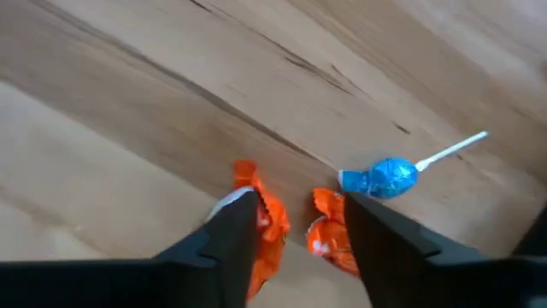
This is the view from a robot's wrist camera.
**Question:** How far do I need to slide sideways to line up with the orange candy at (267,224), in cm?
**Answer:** left: 1.6 centimetres

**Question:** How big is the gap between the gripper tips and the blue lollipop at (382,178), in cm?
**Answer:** 4.9 centimetres

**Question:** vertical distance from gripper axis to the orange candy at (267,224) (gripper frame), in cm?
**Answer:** down: 1.3 centimetres

